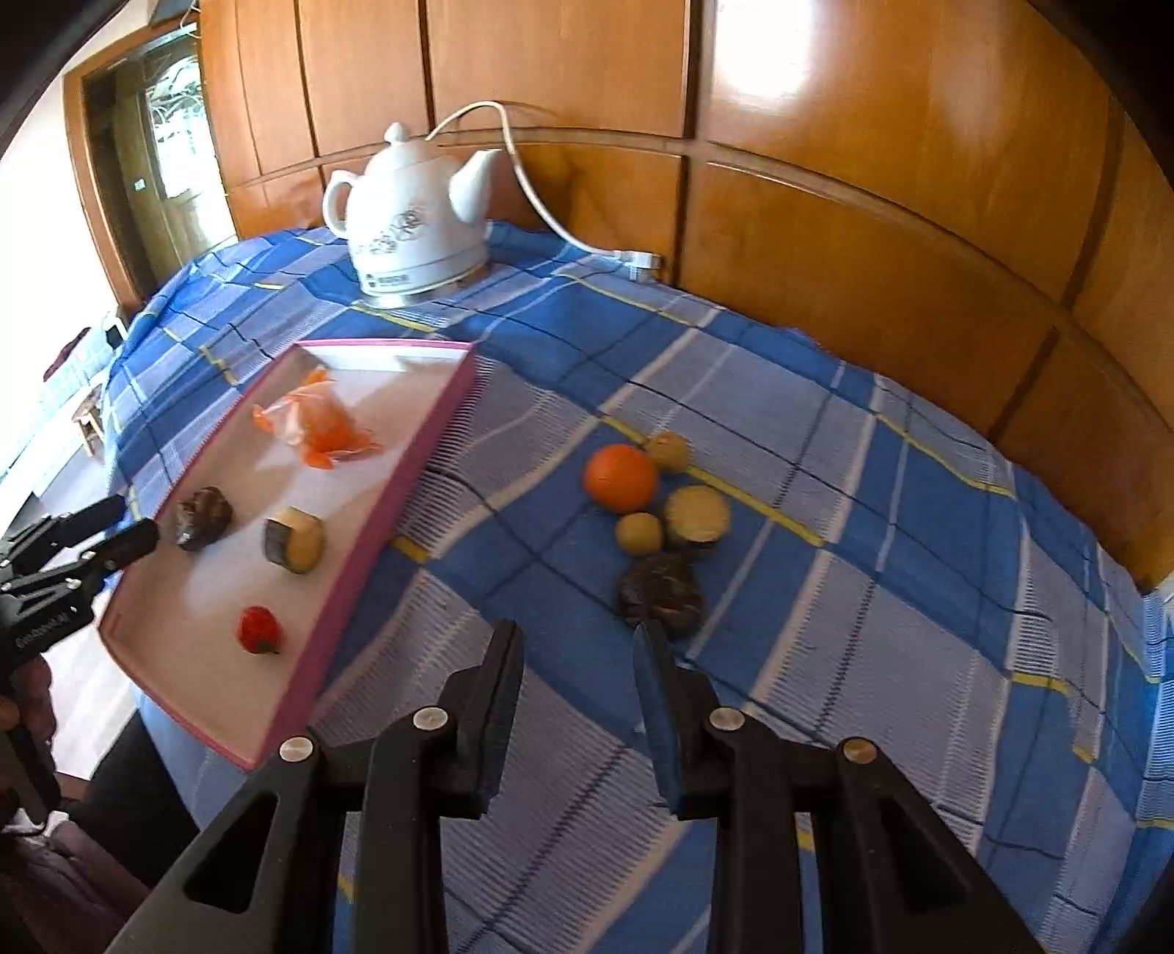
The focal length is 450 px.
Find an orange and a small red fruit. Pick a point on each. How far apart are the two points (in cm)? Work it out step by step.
Orange: at (617, 475), depth ≈ 23.7 cm
Small red fruit: at (258, 630), depth ≈ 18.1 cm
Gap across the image ≈ 19.9 cm
Depth gap = 23.7 − 18.1 = 5.6 cm
Total distance = √(gap across the image² + depth gap²) = √(19.9² + 5.6²) = 20.7 cm
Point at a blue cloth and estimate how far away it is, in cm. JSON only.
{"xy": [899, 588], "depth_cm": 22.2}
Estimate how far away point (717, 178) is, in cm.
32.8
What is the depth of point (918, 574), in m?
0.226
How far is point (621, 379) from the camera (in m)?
0.325
